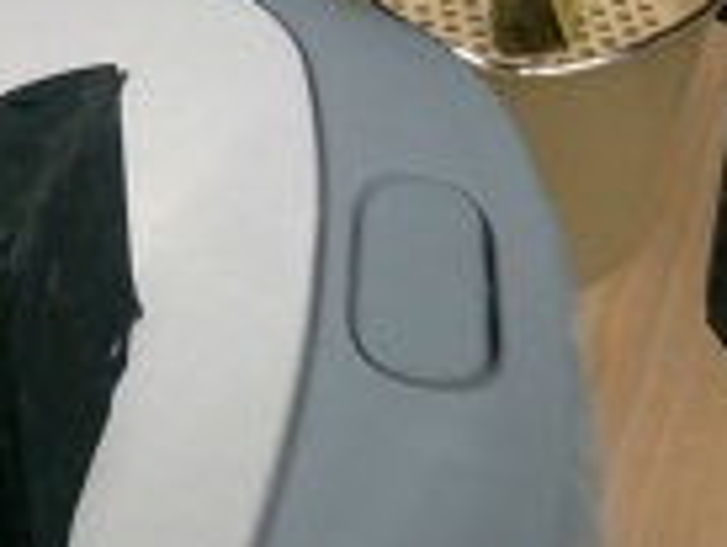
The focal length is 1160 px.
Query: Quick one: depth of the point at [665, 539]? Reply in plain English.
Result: The point at [665, 539] sits 42.2 centimetres from the camera.
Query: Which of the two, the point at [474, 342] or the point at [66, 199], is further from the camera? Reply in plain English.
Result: Comparing the point at [474, 342] with the point at [66, 199], the object at greater depth is the point at [474, 342].
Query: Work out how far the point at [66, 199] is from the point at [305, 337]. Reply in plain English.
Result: The actual distance between the point at [66, 199] and the point at [305, 337] is close to 7.0 centimetres.
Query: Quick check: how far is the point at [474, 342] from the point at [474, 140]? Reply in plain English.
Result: The segment joining the point at [474, 342] and the point at [474, 140] has a length of 4.6 centimetres.
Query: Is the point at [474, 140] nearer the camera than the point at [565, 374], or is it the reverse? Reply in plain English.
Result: Measured from the camera, the closer of the point at [474, 140] and the point at [565, 374] is the point at [565, 374].
